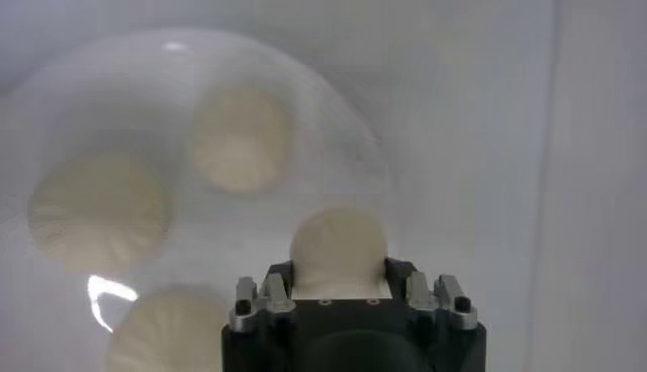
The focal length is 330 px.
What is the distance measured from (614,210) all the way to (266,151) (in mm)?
407

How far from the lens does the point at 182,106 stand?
0.26m

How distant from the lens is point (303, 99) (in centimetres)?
28.1

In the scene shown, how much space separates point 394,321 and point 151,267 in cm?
20.0

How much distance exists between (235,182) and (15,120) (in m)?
0.15

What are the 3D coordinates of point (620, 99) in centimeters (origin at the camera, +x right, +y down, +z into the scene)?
(34.2, -10.7, 38.3)

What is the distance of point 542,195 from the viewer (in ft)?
1.29

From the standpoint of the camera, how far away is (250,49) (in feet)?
0.85

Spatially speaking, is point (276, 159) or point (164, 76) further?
point (276, 159)

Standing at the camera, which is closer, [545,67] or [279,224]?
[279,224]

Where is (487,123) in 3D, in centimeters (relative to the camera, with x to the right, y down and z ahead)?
(18.0, -7.6, 37.0)

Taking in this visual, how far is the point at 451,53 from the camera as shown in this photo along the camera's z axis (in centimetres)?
35.2

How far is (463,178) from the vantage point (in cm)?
36.1

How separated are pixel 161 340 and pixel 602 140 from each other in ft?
1.64

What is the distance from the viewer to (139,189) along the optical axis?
254mm

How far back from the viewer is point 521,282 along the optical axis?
392 millimetres
